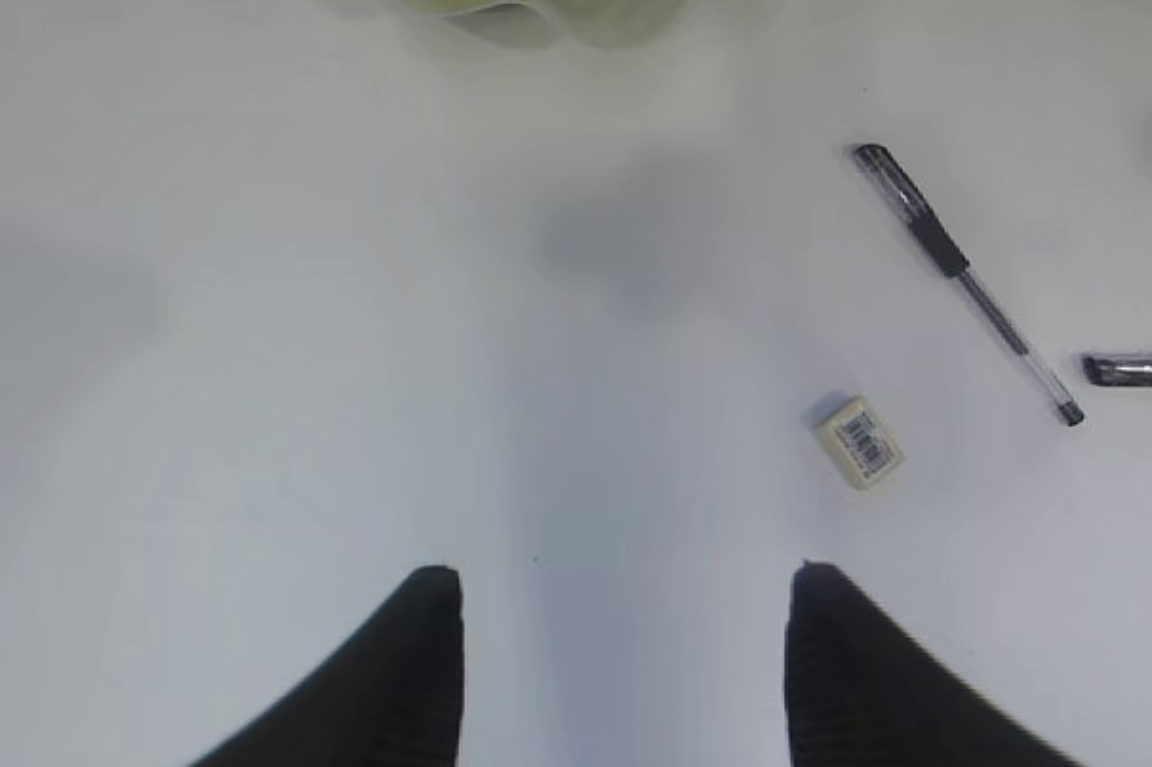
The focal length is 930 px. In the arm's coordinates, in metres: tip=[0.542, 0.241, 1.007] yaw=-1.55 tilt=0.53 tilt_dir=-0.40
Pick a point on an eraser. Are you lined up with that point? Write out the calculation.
Eraser: pixel (857, 440)
Spot straight below the gripper: (472, 542)
Offset right in the image ≈ 0.150 m
Offset up in the image ≈ 0.039 m
Image right, in the arm's axes = (cos(yaw), sin(yaw)) = (cos(-1.55), sin(-1.55)) = (0.021, -1.000)
Image up, in the arm's axes = (-sin(yaw), cos(yaw)) = (1.000, 0.021)
Move = offset right · image right + offset up · image up = 0.150 · (0.021, -1.000) + 0.039 · (1.000, 0.021) = (0.042, -0.149) m
New position = tip + move = (0.542, 0.241) + (0.042, -0.149) = (0.584, 0.092) m
Length of the move = √(0.042² + (-0.149)²) = 0.155 m
Lined up (within 0.02 m)? 0.155 ≥ 0.02, so no
